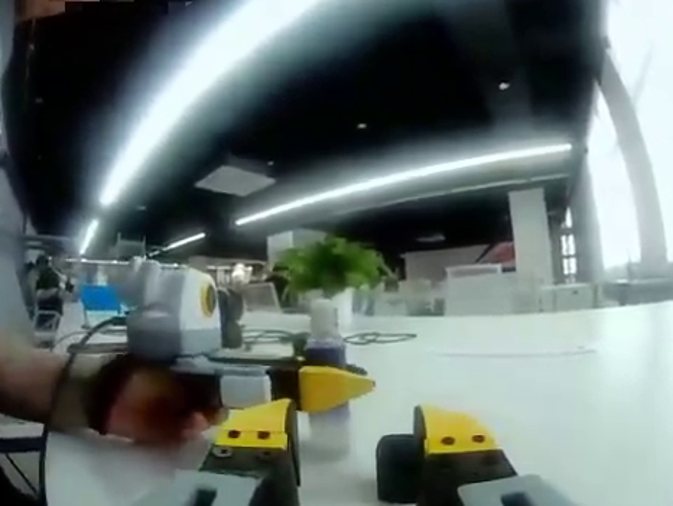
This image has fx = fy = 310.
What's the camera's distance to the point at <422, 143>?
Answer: about 350.7cm
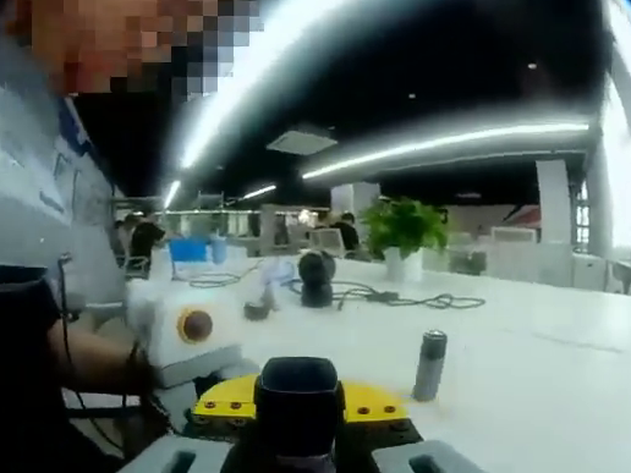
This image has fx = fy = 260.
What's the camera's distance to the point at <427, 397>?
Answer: about 22.4cm
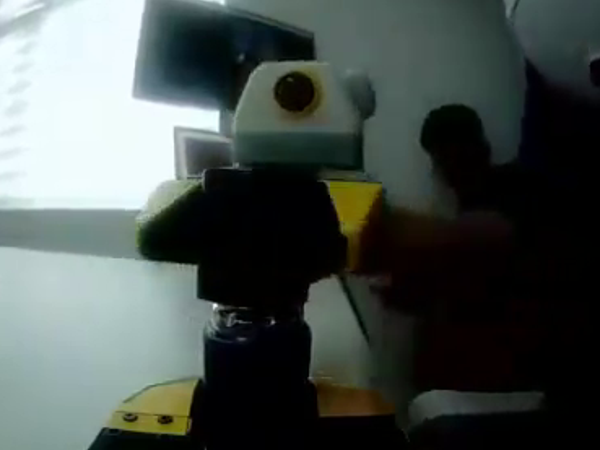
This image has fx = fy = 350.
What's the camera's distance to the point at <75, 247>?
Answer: about 127.5cm
